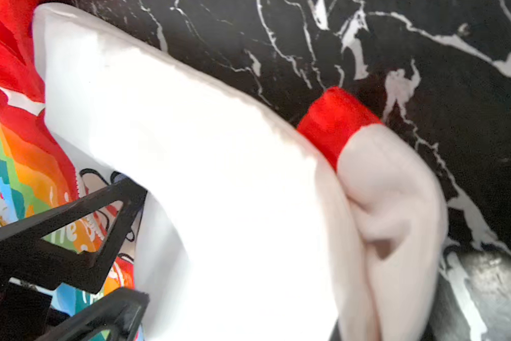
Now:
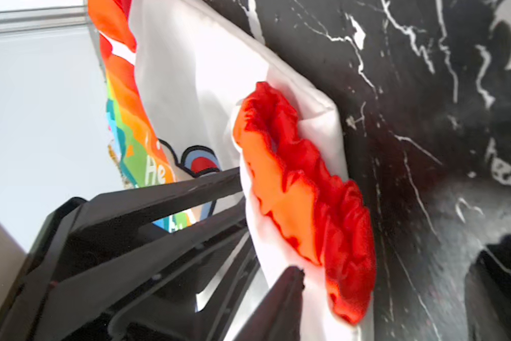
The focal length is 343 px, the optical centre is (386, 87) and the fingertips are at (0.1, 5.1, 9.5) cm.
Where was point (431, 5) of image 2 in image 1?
[303, 39]
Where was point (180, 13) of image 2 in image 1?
[97, 43]
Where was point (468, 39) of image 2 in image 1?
[329, 61]
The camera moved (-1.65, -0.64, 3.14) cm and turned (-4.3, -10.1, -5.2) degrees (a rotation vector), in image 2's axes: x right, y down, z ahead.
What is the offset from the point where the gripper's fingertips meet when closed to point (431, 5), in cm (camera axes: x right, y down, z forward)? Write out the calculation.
Match in image 1: (303, 39)
Lens distortion: small
With the camera's turn undone = (303, 39) rotated by (4.3, 10.1, 5.2) degrees = (370, 9)
Shift in x = 370 - 431 = -61 px
Pixels from centre = 370 - 386 = -16 px
Depth = (focal length · move right - pixels from centre · move ahead) / shift = (343 · (-1.65) - (-16) · 3.14) / (-61) = (-565.95 - (-50.24)) / (-61) = -515.71 / (-61) = 8.5 cm
Right of the camera = (x - centre x) · depth / focal length = (431 - 386) · 8.5 / 343 = 1.1 cm
Down from the camera = (y - centre y) · depth / focal length = (5 - 87) · 8.5 / 343 = -2.0 cm
Offset = (right, down, depth) - fingertips = (1.1, -2.0, 8.5) - (0.1, 5.1, 9.5) = (1.0, -7.1, -1.0) cm
Is that point where the fingertips would close? no
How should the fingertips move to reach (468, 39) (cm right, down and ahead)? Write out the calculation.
Match in image 1: (329, 61)
Lens distortion: small
With the camera's turn undone = (329, 61) rotated by (4.3, 10.1, 5.2) degrees = (393, 33)
Shift in x = 393 - 468 = -75 px
Pixels from centre = 393 - 386 = 7 px
Depth = (focal length · move right - pixels from centre · move ahead) / shift = (343 · (-1.65) - 7 · 3.14) / (-75) = (-565.95 - 21.98) / (-75) = -587.93 / (-75) = 7.8 cm
Right of the camera = (x - centre x) · depth / focal length = (468 - 386) · 7.8 / 343 = 1.9 cm
Down from the camera = (y - centre y) · depth / focal length = (39 - 87) · 7.8 / 343 = -1.1 cm
Offset = (right, down, depth) - fingertips = (1.9, -1.1, 7.8) - (0.1, 5.1, 9.5) = (1.8, -6.2, -1.7) cm
Is that point where the fingertips would close? no
